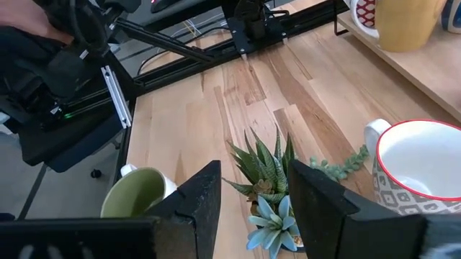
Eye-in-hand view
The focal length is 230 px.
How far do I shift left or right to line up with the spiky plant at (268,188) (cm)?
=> 2.4cm to the right
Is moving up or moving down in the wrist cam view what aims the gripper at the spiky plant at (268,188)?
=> down
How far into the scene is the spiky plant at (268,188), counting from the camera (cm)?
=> roughly 23.9cm
